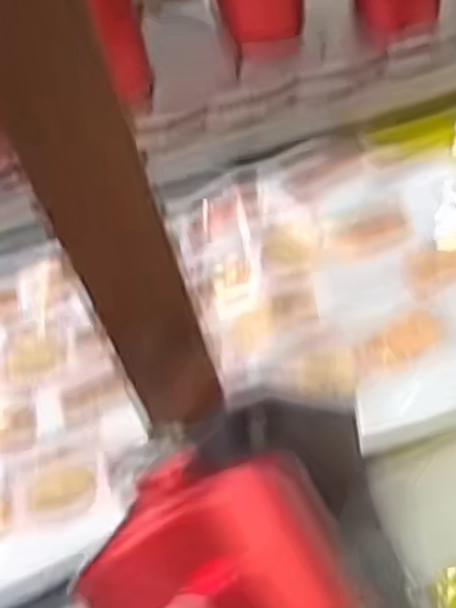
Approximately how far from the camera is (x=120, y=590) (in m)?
0.275

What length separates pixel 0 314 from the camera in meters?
0.619

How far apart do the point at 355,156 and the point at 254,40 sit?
152mm

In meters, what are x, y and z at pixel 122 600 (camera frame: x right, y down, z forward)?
(-0.032, 0.091, 0.274)

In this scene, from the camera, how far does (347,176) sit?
0.625 metres

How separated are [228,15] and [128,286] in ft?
1.415

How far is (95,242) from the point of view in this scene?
31.5 centimetres

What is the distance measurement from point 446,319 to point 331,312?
76 mm

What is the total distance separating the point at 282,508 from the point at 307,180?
37.6cm

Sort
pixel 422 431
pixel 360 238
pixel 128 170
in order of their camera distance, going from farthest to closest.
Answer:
pixel 360 238 > pixel 422 431 > pixel 128 170

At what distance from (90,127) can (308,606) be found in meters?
0.165

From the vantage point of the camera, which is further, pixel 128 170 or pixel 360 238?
pixel 360 238

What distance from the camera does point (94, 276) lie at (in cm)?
32.9

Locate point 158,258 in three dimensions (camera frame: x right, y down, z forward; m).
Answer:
(-0.026, -0.018, 0.325)

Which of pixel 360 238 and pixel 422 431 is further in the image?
pixel 360 238

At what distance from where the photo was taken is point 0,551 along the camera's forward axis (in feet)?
1.673

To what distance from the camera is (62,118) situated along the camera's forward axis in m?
0.270

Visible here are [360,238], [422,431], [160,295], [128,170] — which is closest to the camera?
[128,170]

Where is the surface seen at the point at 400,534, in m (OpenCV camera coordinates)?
(0.098, 0.129, 0.478)

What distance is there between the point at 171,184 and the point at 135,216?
336mm

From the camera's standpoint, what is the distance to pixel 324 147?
25.50 inches

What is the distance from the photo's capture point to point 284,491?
11.83 inches
